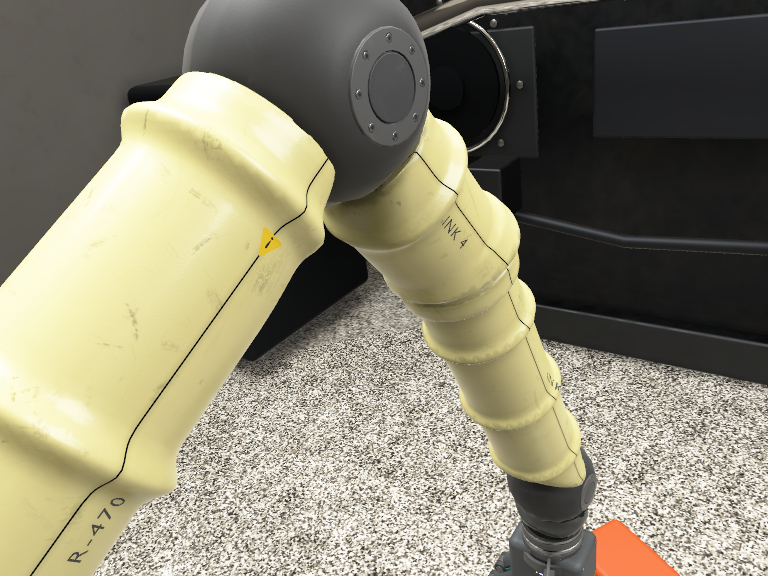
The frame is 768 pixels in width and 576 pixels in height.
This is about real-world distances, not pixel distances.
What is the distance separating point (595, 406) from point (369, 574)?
77.0cm

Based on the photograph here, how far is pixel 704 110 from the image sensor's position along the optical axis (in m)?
1.412

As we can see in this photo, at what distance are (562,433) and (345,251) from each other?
1.771 metres

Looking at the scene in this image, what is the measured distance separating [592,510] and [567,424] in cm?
96.4

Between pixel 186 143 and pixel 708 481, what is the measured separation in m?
1.504

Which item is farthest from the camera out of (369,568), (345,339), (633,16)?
(345,339)

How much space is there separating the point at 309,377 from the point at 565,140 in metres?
1.068

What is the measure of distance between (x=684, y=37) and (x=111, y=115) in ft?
4.848

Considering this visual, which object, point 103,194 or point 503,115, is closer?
point 103,194

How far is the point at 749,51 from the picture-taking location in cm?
131.5

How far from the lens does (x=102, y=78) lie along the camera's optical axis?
169.8 cm

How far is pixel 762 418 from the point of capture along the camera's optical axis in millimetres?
1555

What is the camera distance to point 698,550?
1.246 metres

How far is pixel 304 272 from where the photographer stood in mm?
2095

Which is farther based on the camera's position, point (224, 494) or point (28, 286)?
point (224, 494)

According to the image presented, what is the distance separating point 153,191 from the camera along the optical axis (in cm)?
22.7

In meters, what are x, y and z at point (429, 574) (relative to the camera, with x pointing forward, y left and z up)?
(1.285, -0.095, -0.595)

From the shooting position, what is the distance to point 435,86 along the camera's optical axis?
175.4 cm

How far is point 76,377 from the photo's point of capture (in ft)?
0.681

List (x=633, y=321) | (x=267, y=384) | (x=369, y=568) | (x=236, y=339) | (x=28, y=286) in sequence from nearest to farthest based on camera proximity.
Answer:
(x=28, y=286) < (x=236, y=339) < (x=369, y=568) < (x=633, y=321) < (x=267, y=384)

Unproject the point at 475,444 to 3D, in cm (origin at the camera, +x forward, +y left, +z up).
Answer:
(161.9, -23.9, -40.9)

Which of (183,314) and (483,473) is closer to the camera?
(183,314)

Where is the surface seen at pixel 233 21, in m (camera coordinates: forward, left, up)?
(0.248, 0.060, 0.107)
